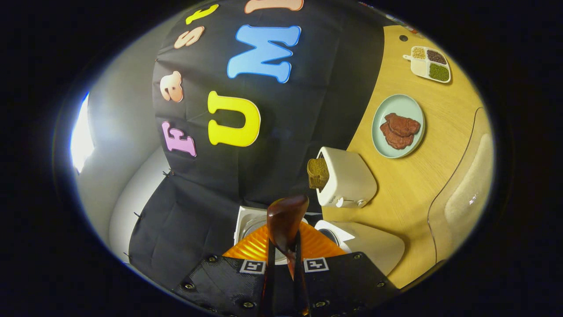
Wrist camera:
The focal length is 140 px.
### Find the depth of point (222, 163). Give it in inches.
Point (222, 163) is at a depth of 32 in.

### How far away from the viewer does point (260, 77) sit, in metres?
Point (260, 77) appears at a camera distance of 0.48 m.

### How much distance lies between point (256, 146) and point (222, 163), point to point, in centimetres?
The actual distance between point (256, 146) and point (222, 163) is close to 27 cm.

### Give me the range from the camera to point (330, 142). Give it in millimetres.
Point (330, 142) lies at roughly 632 mm from the camera.

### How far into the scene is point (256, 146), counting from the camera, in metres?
Point (256, 146) has a depth from the camera of 0.70 m.

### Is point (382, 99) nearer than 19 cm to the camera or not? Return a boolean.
false

